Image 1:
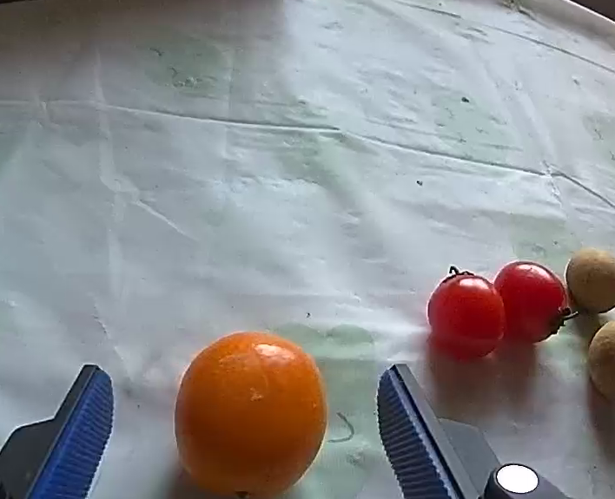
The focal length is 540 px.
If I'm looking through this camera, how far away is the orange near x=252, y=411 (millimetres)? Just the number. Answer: 111
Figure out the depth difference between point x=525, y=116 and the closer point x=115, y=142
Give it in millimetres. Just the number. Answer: 95
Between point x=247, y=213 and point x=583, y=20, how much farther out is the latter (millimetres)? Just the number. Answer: 281
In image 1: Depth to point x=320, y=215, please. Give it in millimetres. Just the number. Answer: 202
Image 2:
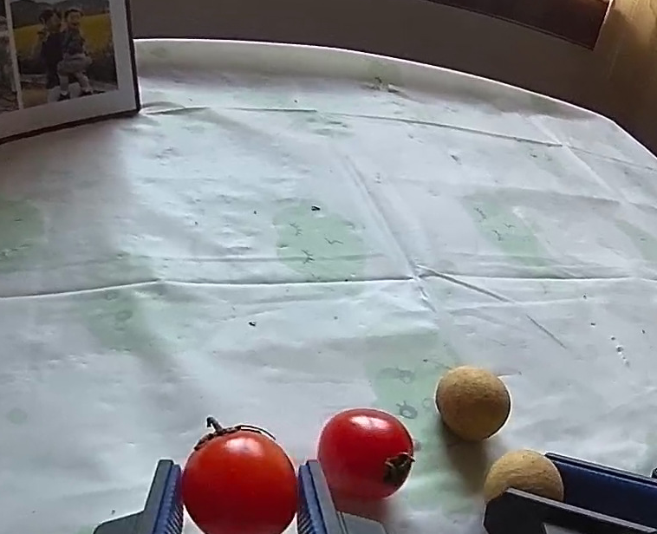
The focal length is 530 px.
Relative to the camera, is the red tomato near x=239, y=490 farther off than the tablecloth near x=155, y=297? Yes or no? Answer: no
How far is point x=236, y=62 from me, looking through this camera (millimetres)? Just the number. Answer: 428
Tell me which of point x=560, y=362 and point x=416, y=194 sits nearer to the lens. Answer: point x=560, y=362
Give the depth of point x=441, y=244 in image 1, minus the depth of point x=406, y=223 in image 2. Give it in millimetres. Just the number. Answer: -80
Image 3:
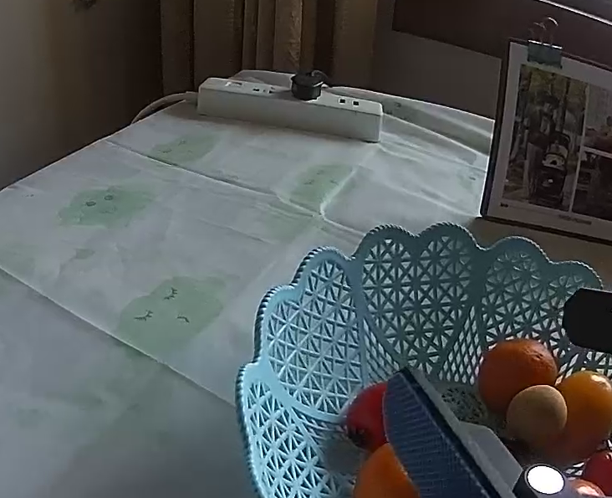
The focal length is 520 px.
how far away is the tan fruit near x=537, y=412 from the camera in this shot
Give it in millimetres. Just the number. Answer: 188
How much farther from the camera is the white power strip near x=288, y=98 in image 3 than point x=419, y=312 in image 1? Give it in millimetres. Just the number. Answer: 311
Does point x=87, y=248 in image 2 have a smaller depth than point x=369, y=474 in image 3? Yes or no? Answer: no
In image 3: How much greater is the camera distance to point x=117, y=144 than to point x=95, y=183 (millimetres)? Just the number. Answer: 60
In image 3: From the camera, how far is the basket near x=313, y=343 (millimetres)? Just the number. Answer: 216
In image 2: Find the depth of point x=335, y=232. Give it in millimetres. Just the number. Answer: 268
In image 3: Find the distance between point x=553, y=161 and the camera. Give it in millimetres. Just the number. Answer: 387
